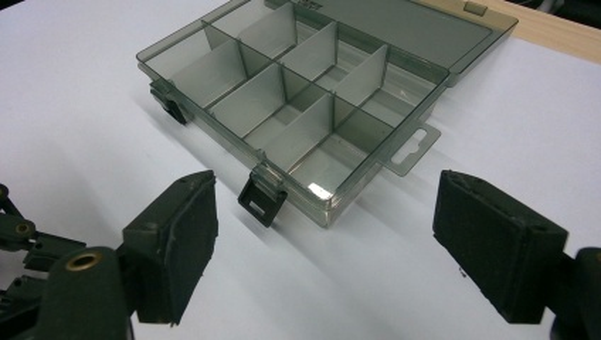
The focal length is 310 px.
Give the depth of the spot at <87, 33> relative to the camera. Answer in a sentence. The spot at <87, 33> has a depth from the camera of 33.6 cm.
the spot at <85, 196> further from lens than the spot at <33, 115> No
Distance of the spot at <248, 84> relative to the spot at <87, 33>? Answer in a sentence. The straight-line distance between the spot at <87, 33> and the spot at <248, 84> is 25.4 cm.
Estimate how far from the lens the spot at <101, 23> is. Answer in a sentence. The distance between the lens and the spot at <101, 23> is 34.6 cm.
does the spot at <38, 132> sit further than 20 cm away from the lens Yes
